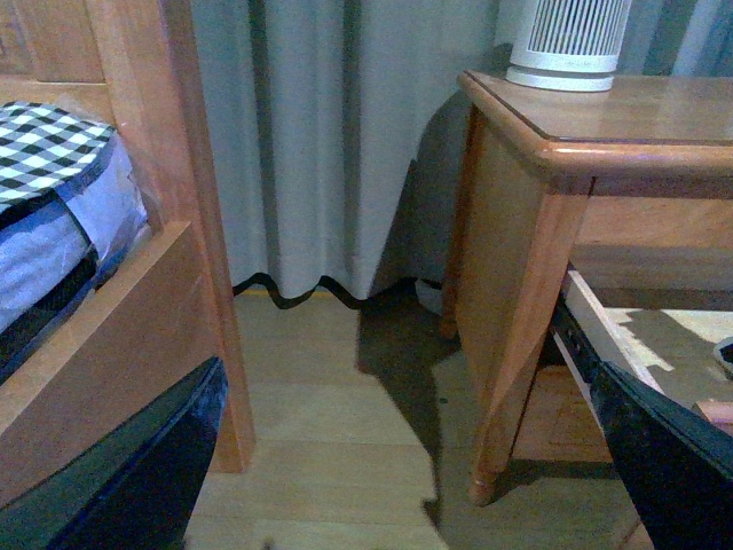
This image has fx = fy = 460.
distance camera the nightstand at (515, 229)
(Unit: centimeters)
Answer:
Looks like 44.0 centimeters.
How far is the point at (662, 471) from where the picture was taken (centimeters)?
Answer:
I'd estimate 8.0 centimeters.
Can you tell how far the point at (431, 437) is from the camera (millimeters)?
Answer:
703 millimeters or so.
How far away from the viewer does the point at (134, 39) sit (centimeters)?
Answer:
About 35.3 centimeters from the camera.
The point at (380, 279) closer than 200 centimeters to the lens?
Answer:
yes
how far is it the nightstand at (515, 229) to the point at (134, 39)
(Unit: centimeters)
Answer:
Best guess: 36.4 centimeters.
